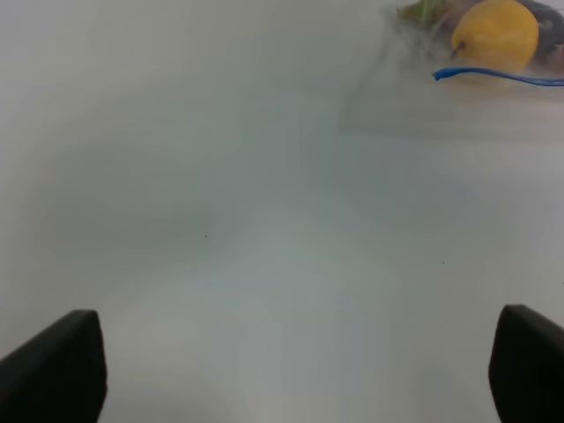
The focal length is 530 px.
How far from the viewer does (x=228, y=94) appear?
1.546ft

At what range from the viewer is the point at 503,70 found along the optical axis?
18.47 inches

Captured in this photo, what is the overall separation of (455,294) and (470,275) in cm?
2.0

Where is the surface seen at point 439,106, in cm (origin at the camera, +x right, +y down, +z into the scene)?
(14.0, -9.1, 47.7)

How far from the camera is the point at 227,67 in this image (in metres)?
0.490

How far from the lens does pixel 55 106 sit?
453mm

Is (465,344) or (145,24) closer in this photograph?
(465,344)

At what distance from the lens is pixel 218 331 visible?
35.2 cm

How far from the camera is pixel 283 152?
438mm

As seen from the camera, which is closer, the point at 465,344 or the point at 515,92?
the point at 465,344

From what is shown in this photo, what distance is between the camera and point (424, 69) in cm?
50.5

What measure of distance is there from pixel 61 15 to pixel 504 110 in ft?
1.383

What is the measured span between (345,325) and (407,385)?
0.172 feet

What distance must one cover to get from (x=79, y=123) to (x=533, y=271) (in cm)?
36.9

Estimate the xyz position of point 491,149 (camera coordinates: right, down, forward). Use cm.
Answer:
(17.5, -4.9, 45.0)

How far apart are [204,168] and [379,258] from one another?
153mm

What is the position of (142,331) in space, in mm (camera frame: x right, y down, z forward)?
(-90, 80, 350)

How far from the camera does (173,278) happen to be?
0.372 metres

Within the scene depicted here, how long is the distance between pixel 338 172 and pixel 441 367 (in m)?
0.165

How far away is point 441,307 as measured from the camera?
36.8cm
